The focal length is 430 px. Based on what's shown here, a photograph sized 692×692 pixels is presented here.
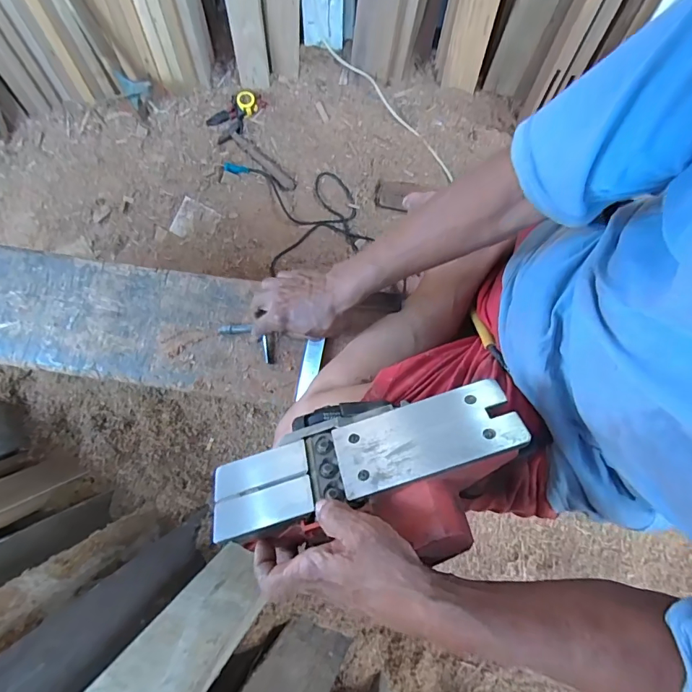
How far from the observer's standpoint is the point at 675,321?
28.5 centimetres

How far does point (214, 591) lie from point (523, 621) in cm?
64.4

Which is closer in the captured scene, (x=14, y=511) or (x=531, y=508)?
(x=531, y=508)

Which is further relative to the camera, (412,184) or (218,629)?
(412,184)

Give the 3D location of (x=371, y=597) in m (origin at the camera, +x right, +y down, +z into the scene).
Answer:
(0.019, 0.183, 0.314)

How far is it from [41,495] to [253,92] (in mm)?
1240

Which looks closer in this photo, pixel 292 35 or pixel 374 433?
pixel 374 433

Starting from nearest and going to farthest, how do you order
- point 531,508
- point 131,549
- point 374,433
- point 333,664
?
point 374,433
point 531,508
point 333,664
point 131,549

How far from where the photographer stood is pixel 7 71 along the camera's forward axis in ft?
4.13

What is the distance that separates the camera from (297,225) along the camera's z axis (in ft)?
4.29

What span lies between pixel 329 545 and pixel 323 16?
4.843ft

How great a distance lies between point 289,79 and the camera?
135.6 cm

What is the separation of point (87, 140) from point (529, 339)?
4.917 ft

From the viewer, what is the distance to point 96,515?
1016 millimetres

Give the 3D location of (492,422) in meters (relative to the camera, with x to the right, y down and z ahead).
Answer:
(0.130, 0.067, 0.381)

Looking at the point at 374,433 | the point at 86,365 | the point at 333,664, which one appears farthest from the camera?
the point at 333,664

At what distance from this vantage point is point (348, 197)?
51.29 inches

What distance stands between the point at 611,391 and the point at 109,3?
4.868 ft

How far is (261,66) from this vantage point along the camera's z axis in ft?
4.18

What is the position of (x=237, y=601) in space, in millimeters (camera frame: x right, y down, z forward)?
(-194, 455, 769)

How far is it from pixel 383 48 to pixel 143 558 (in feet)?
4.80

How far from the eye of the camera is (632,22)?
3.407 feet

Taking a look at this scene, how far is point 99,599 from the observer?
71.6cm
